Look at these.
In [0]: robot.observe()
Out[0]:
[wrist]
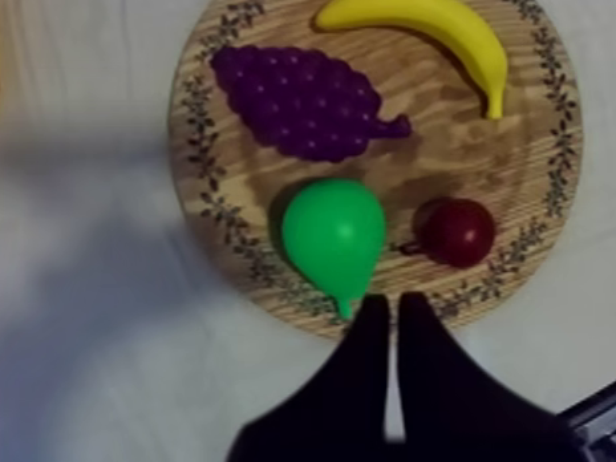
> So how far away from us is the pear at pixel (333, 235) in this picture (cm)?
33.0
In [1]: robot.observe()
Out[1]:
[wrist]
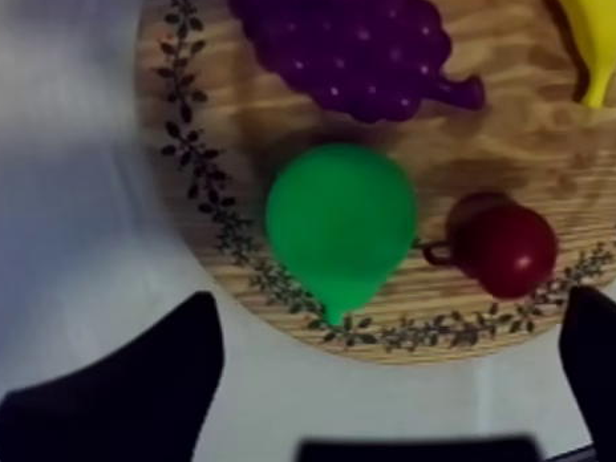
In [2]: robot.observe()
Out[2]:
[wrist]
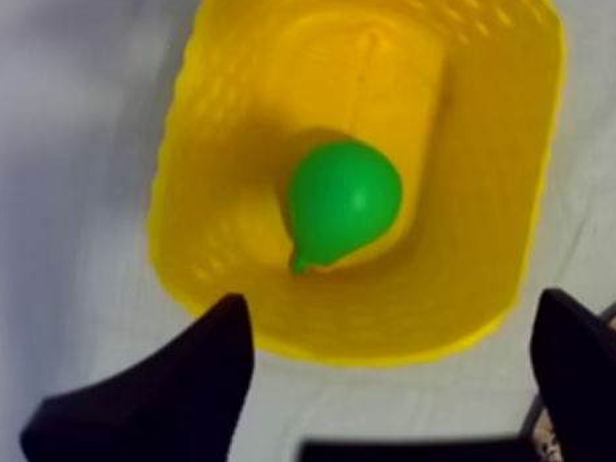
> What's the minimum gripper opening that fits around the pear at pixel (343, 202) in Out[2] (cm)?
6.7
